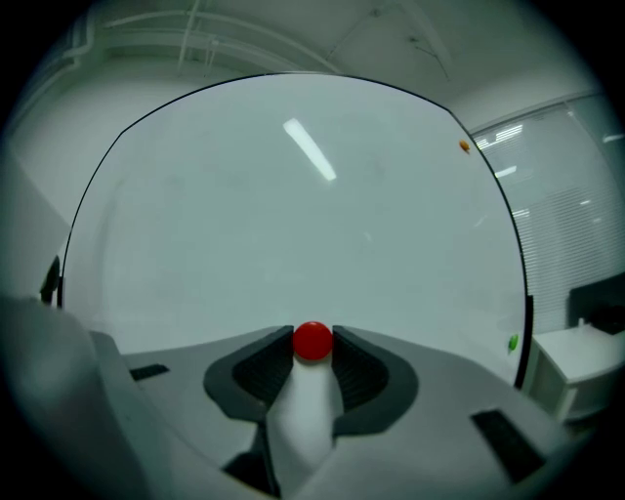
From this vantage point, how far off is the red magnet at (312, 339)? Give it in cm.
Depth: 10.0 cm.
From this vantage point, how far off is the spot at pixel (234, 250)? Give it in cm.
Depth: 12.2 cm.
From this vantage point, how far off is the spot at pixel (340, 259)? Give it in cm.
Depth: 12.4 cm.
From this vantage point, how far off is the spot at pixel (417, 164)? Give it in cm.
Depth: 16.1 cm.
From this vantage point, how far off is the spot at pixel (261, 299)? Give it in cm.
Depth: 11.3 cm.
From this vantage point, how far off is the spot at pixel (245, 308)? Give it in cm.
Depth: 11.1 cm.
